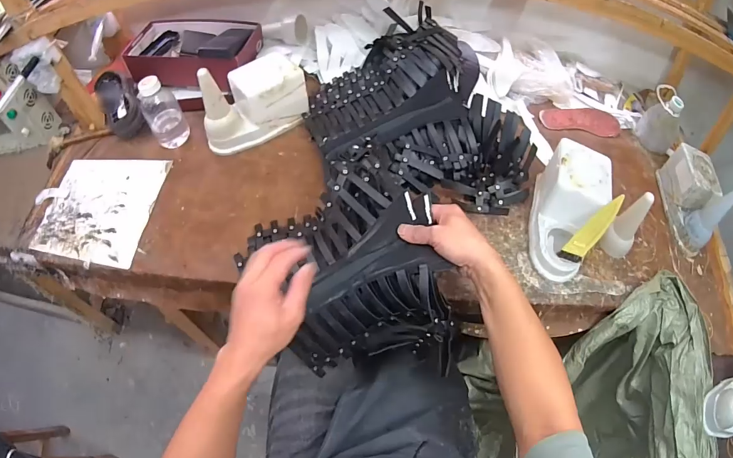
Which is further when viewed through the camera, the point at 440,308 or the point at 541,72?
the point at 541,72

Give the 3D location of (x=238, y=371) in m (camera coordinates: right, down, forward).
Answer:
(-0.124, 0.140, 0.347)

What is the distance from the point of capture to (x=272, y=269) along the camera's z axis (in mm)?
375

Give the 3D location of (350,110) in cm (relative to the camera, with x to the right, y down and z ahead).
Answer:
(-2.6, -21.2, 66.9)

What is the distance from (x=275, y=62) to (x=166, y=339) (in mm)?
1012

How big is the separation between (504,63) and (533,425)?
0.71 metres

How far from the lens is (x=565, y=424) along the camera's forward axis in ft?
1.16

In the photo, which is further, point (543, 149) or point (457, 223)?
point (543, 149)

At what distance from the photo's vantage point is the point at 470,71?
0.74 m

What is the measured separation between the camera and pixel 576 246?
523mm

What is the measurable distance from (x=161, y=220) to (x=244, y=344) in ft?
1.22

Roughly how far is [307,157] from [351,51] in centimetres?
25.6

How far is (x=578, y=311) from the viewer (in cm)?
56.6

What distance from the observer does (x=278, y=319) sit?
1.181 ft

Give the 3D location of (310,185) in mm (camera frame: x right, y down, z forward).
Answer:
(-93, -74, 646)

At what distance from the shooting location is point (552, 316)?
0.58m

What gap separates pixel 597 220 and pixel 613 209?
0.105 ft

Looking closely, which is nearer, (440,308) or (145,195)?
(440,308)

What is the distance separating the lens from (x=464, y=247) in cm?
44.4

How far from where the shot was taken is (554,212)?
545mm

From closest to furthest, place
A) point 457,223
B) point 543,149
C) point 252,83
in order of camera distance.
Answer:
point 457,223 < point 252,83 < point 543,149

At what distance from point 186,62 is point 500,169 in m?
0.69

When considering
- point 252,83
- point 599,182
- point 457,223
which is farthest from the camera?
point 252,83
